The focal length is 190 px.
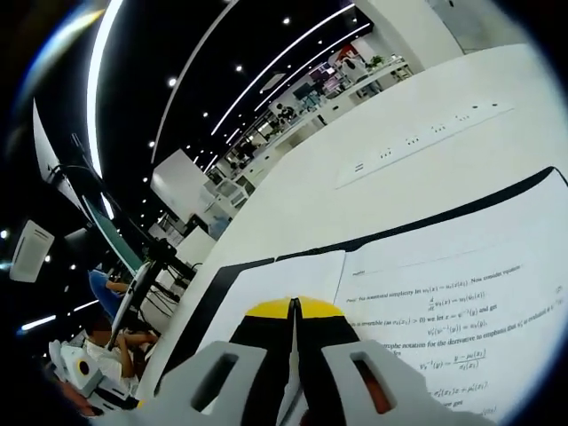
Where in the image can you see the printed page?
(461, 283)

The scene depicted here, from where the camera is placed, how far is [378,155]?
0.783 ft

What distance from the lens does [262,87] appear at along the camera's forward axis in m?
4.813

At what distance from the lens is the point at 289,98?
4.864 meters

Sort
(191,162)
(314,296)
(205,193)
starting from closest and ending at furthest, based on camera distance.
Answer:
(314,296), (205,193), (191,162)

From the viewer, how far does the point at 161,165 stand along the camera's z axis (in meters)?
3.807

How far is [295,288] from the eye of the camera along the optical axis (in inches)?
6.27

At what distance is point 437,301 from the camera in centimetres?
6.5

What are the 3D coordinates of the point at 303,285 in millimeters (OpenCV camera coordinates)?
(12, 59, 155)

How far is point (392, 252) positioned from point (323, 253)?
0.076 m

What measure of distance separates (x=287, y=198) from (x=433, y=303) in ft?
1.121

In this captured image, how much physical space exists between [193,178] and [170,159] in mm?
913

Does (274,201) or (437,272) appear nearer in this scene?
(437,272)

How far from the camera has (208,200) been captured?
376.0 cm

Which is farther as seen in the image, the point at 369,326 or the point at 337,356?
the point at 369,326

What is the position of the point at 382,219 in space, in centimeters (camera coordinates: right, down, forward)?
(8.1, 0.2, 15.1)

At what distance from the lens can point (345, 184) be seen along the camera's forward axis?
250mm

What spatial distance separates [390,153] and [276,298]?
0.227 metres
